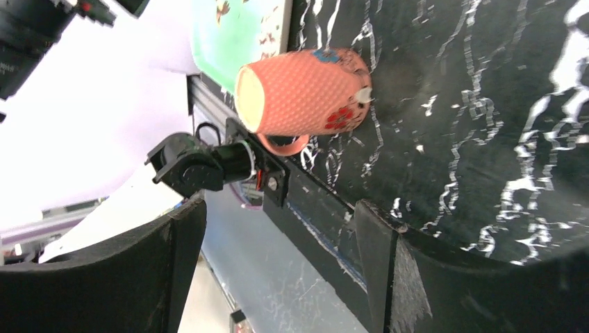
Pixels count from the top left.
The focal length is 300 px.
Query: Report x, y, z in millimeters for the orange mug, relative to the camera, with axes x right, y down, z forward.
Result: 7, -63, 237
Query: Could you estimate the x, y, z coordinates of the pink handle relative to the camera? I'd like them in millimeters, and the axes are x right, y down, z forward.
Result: -6, -22, 328
